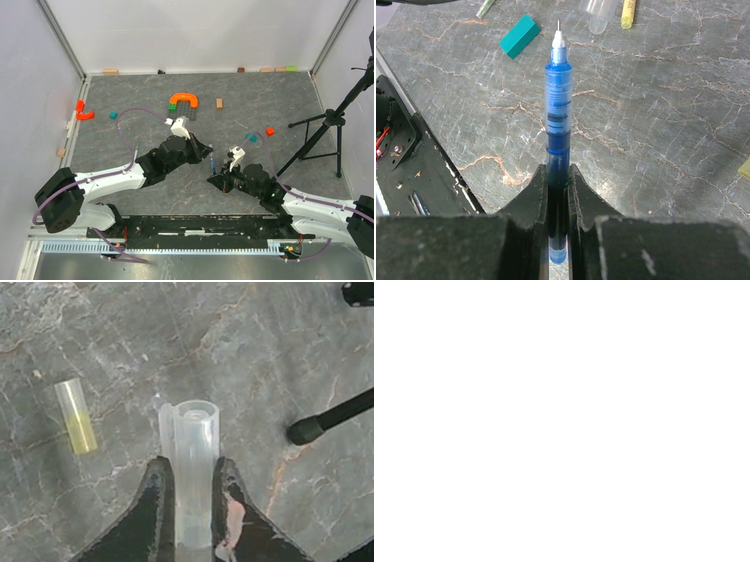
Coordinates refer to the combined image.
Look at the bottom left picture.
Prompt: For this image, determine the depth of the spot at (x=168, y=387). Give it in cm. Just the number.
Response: 35.2

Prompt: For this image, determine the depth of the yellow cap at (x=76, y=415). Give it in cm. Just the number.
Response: 29.3

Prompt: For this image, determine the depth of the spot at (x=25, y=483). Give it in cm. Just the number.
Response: 28.2

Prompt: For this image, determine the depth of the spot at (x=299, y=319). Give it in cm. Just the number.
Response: 45.6

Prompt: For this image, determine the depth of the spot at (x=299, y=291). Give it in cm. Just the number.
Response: 46.0

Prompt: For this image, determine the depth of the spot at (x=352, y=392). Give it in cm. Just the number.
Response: 50.2

